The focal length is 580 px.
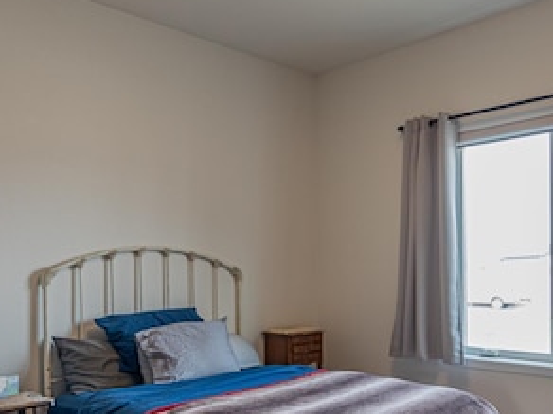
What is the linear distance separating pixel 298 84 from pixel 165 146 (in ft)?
4.33

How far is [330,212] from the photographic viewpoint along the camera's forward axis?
15.5 ft

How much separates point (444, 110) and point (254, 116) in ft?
4.70

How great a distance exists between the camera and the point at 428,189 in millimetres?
3759

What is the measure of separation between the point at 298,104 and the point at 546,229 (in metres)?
2.29

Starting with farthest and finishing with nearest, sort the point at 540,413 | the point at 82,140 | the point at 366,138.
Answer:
the point at 366,138, the point at 82,140, the point at 540,413

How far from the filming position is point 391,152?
4233 millimetres

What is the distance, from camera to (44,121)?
3659 millimetres

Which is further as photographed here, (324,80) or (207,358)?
(324,80)

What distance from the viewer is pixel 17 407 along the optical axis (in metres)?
2.98

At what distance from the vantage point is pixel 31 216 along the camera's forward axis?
11.7 ft

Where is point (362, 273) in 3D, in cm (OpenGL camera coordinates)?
(67, -51, -438)

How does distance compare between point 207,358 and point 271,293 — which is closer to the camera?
point 207,358

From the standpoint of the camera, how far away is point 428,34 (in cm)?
400

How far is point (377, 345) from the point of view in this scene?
4.19m

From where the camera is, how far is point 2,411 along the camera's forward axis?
2962 millimetres

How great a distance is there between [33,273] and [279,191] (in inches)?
71.5

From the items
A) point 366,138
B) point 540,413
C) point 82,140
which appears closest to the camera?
point 540,413

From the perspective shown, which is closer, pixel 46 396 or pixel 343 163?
pixel 46 396

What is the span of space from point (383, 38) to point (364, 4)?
53 centimetres

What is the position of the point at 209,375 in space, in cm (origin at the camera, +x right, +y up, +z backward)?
(-37, -97, -335)

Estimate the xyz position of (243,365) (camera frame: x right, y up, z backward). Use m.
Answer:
(-0.20, -1.04, -3.77)

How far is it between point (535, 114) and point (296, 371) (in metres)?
2.10
